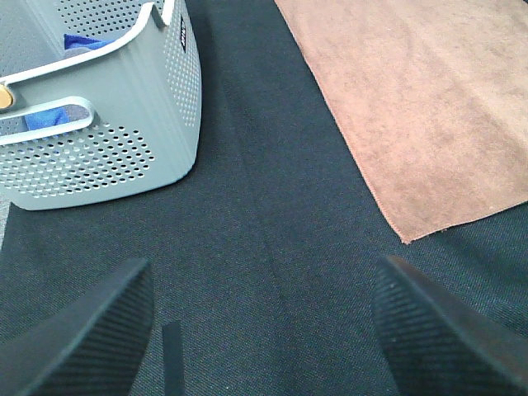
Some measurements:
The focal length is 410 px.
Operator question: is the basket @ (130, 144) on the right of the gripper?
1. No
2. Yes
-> 1.
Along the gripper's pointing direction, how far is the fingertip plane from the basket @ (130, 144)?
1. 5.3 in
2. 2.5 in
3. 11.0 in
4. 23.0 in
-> 3.
